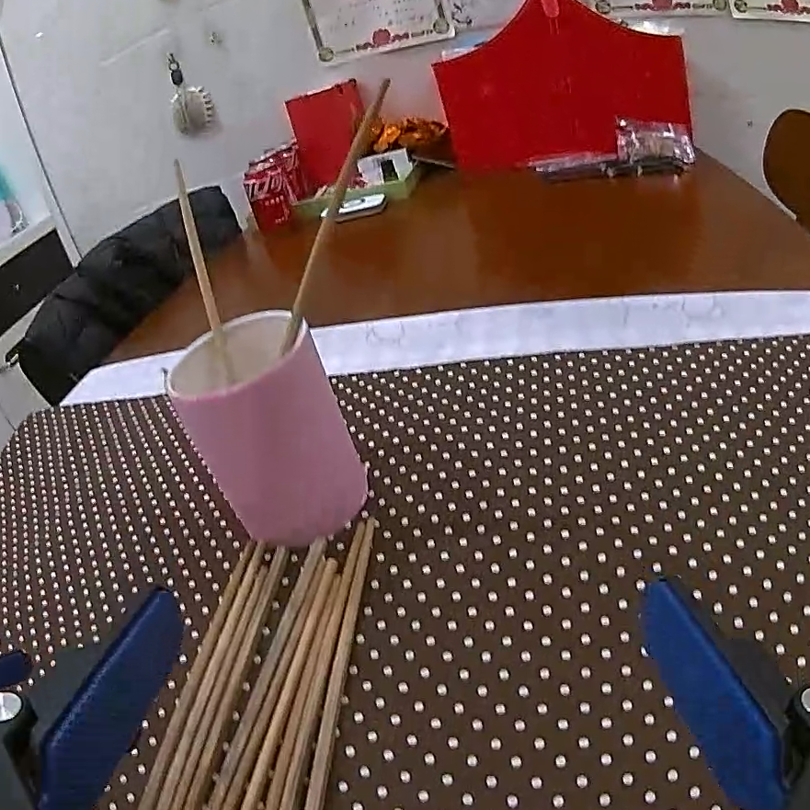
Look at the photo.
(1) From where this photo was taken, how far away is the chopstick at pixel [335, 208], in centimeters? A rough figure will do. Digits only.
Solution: 26
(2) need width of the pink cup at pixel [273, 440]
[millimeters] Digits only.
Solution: 76
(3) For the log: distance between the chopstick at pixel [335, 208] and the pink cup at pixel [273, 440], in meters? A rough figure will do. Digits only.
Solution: 0.12
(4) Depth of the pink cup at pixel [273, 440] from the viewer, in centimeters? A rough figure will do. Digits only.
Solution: 27
